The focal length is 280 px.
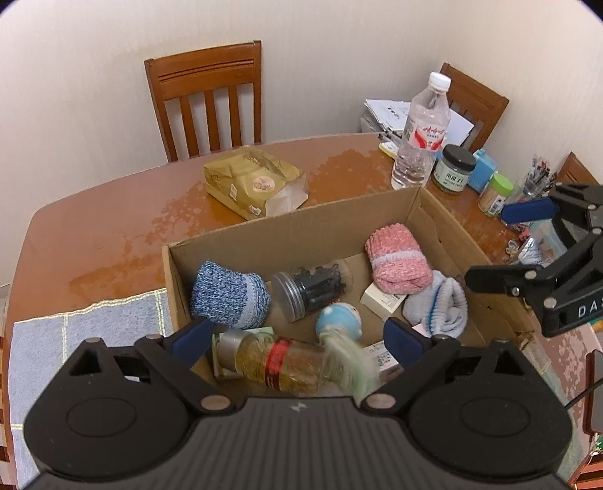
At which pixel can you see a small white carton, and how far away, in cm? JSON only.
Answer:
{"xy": [381, 300], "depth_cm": 29.9}

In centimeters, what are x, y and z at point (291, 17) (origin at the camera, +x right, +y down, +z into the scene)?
(-2.4, -81.2, 71.0)

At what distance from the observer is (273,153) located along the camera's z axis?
0.504 metres

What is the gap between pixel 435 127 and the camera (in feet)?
1.134

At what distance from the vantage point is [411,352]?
107 millimetres

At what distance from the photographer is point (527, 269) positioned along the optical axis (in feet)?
0.369

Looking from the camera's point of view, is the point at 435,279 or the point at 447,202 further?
the point at 447,202

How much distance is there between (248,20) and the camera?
26.53 inches

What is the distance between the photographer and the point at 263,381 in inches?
8.62

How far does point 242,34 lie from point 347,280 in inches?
34.69

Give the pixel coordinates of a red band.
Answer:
[279,362]

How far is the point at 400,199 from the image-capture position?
0.306 m

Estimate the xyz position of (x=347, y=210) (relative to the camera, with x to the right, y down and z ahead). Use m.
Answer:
(0.051, -0.044, 0.283)

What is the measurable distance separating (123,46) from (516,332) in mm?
1112

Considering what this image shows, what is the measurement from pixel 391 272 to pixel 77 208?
519 millimetres

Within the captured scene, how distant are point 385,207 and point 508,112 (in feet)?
3.391

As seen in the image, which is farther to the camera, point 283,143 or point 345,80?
point 345,80

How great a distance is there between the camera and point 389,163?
20.66 inches

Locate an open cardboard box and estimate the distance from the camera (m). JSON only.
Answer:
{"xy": [241, 241], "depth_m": 0.255}

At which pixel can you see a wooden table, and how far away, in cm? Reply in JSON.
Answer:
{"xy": [113, 225], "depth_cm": 36.9}

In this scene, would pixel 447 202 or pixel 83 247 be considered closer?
pixel 83 247
